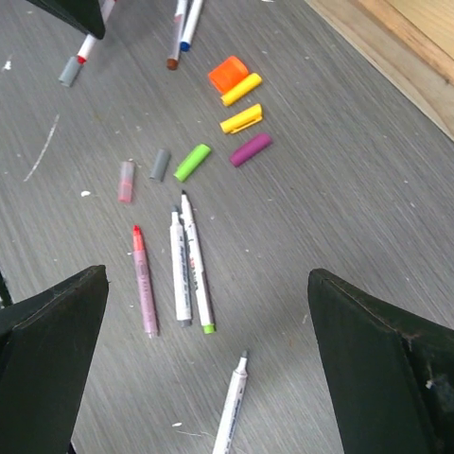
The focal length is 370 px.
Q1. Is the white-barrelled pen at x=177, y=234 located on the left relative to the gripper in this image?
a: No
b: Yes
A1. b

Q2. Is the gripper lined up with the orange cap at x=230, y=73 to within 4 centimetres?
a: Yes
b: No
A2. b

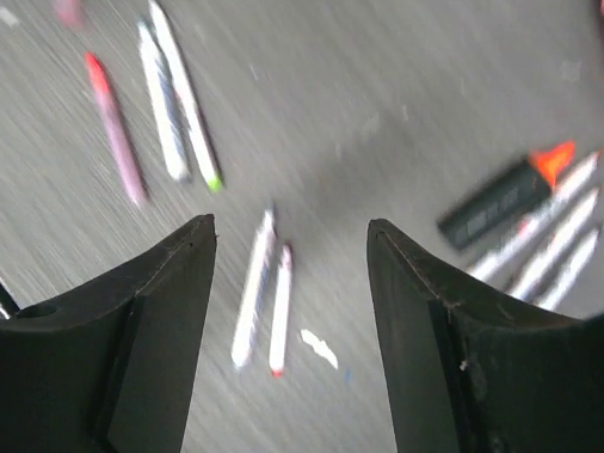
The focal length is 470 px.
Q3. Is the orange cap at x=548, y=163 located on the left relative to the gripper in this image?
a: No
b: Yes
A3. a

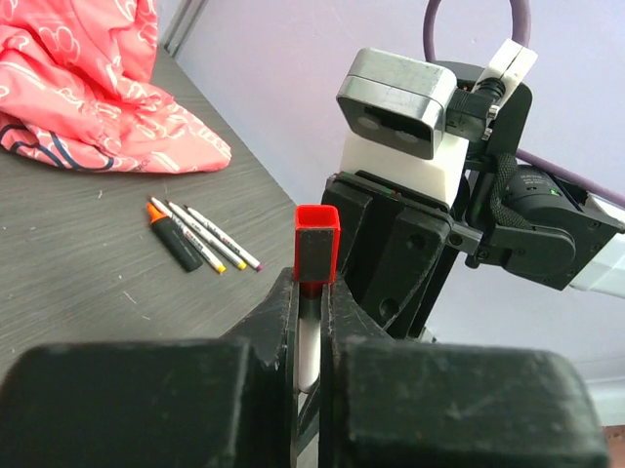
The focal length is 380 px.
Q4. Is the white-barrelled pen at x=186, y=216 located on the left relative to the gripper in this image?
a: Yes
b: No
A4. a

